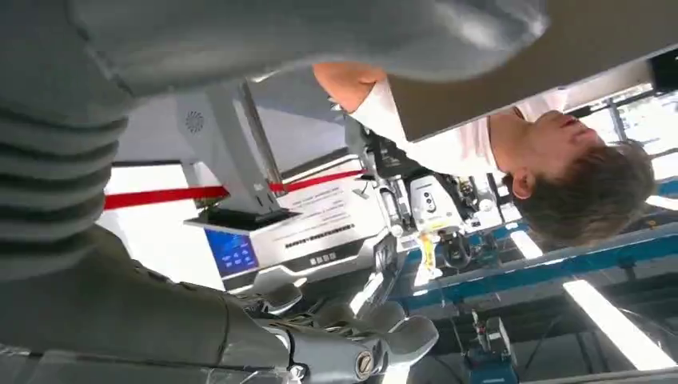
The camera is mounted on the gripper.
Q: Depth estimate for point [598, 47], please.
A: Approx. 26.7 centimeters
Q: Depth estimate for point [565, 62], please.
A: Approx. 27.5 centimeters
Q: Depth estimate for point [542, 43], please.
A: Approx. 28.3 centimeters
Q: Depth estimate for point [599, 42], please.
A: Approx. 26.7 centimeters
